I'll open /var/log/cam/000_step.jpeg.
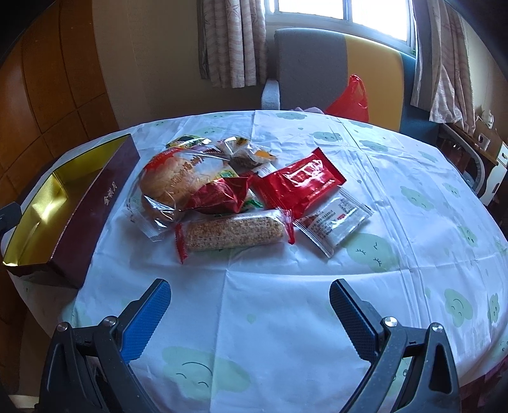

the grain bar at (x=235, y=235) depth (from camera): 17.1 cm
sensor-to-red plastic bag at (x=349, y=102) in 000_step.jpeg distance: 53.4 cm
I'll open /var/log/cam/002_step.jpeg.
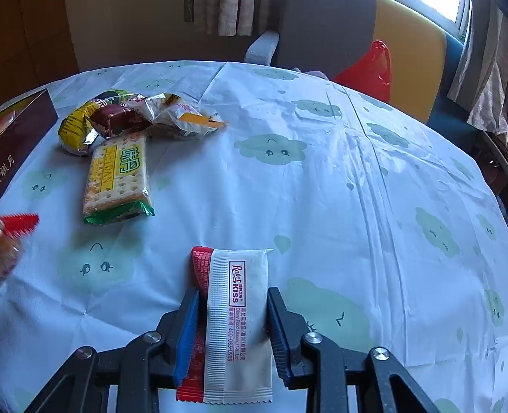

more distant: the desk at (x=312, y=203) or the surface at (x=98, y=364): the desk at (x=312, y=203)
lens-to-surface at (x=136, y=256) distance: 12.7 cm
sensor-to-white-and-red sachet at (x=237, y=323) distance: 9.8 cm
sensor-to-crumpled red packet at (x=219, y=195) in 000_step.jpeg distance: 17.0 cm
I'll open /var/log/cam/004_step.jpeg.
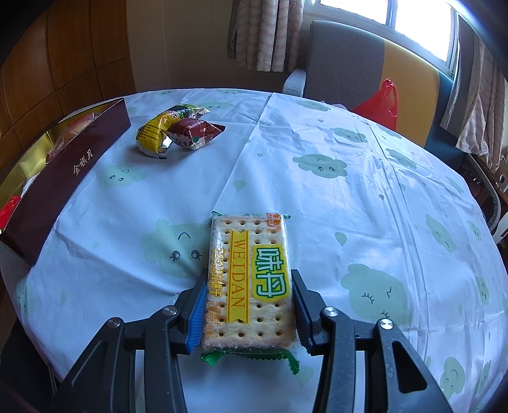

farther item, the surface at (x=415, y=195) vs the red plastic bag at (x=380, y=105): the red plastic bag at (x=380, y=105)
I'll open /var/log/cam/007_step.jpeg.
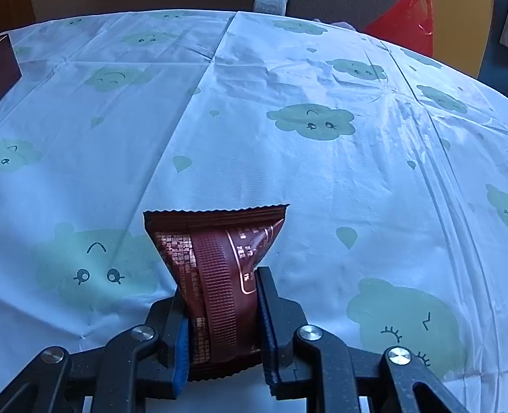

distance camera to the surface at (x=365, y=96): 24.1 cm
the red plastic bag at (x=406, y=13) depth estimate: 47.6 cm
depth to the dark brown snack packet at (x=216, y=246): 10.1 cm
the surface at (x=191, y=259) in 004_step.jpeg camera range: 12.9 cm
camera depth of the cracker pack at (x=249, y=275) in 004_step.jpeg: 10.5 cm
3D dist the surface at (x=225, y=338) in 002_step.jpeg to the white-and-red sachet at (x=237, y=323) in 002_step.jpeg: 1.0 cm
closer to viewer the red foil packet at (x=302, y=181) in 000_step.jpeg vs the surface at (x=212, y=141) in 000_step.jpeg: the red foil packet at (x=302, y=181) in 000_step.jpeg
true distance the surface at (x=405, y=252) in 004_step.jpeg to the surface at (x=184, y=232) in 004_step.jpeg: 19.7 cm
